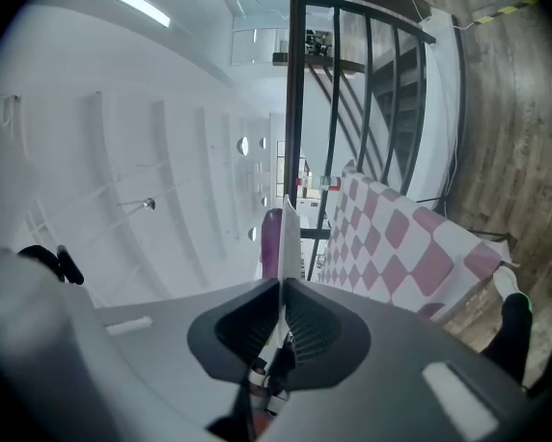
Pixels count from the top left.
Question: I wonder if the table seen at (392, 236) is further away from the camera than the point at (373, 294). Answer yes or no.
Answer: No.

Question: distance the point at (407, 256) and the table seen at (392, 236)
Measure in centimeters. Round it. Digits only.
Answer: 7

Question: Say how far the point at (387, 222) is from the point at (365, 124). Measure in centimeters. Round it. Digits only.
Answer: 62

